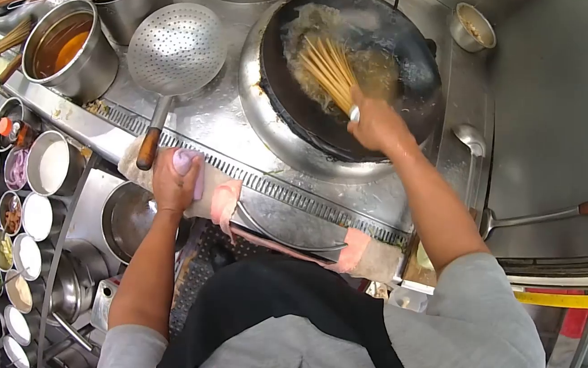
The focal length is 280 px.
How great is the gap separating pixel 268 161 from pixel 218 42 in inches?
12.71

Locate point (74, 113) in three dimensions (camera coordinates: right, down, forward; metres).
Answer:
(-0.550, -0.163, 0.515)

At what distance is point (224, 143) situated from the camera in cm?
63.8

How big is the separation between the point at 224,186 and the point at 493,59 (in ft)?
3.169

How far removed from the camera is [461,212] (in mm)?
344

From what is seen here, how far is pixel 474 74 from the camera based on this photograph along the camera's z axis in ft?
2.447

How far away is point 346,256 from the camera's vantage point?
0.595m

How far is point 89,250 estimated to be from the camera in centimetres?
94.4

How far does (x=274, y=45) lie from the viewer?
0.536m

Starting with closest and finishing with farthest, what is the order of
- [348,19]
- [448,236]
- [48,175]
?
[448,236], [48,175], [348,19]

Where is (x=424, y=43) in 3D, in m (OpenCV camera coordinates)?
(0.343, -0.356, 0.595)

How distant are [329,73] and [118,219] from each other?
743mm

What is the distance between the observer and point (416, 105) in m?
0.618

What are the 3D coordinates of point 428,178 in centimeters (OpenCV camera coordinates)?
(19.6, -0.5, 37.0)

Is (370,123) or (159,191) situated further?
(159,191)

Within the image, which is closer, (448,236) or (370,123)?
(448,236)

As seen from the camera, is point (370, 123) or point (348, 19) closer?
point (370, 123)

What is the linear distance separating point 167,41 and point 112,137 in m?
0.289

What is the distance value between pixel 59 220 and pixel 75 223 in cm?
59.7

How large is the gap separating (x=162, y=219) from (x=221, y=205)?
0.135 meters

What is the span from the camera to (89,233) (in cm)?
96.4

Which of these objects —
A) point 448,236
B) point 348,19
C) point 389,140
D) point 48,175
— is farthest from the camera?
point 348,19

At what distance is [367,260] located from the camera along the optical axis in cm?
60.5
